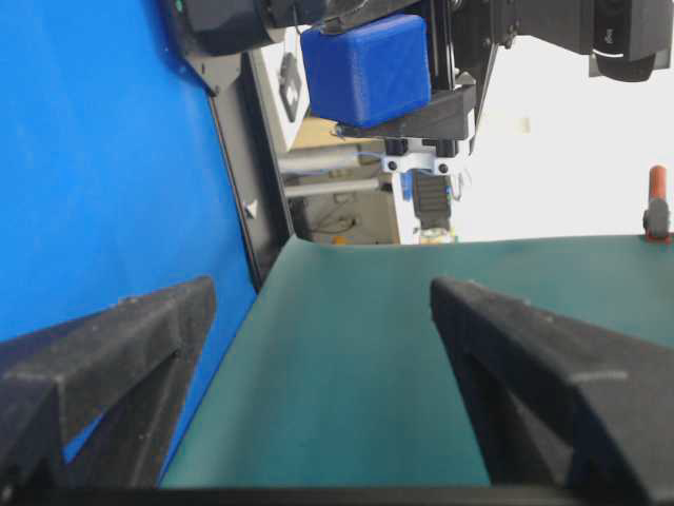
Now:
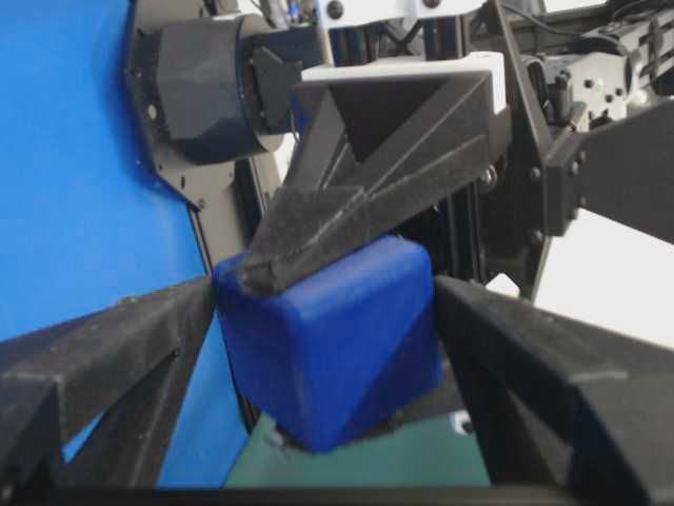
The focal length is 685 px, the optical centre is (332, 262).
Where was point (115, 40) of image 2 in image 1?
out of view
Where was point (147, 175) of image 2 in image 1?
[175, 61]
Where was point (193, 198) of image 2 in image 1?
[211, 84]
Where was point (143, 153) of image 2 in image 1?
[171, 41]
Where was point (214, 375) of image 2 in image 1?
[229, 240]
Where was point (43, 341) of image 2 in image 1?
on the gripper
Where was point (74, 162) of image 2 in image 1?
[123, 42]
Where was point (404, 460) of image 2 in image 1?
[389, 308]
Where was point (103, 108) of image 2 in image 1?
[141, 0]
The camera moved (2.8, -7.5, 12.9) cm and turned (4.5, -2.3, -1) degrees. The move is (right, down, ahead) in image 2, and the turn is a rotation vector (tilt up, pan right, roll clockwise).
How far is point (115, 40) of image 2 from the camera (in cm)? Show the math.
Match in image 1: out of view, so can't triangulate
Depth ~ 52.6 cm
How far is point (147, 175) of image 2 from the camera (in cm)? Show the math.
Match in image 1: (175, 61)
Lens distortion: small
With the camera's turn undone = (175, 61) rotated by (-4.5, 2.3, 1) degrees = (209, 117)
Shift in x = 209 - 147 = 62 px
Pixels from centre = 209 - 332 = -123 px
Depth = (focal length * move right - pixels from centre * move ahead) / shift = (685 * 2.8 - (-123) * 12.9) / 62 = (1918 - (-1586.7)) / 62 = 3504.7 / 62 = 56.5 cm
